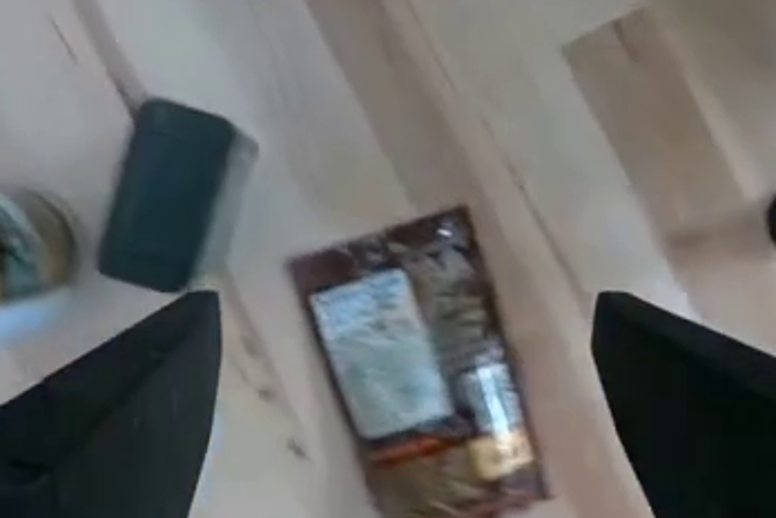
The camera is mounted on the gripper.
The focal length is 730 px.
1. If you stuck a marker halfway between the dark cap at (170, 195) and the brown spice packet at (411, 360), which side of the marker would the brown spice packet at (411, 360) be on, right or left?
Right.
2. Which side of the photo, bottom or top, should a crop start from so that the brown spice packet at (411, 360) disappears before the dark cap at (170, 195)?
Bottom.
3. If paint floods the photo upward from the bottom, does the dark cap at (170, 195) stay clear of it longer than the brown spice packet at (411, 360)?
Yes.
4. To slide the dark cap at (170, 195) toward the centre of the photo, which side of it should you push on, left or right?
Left.
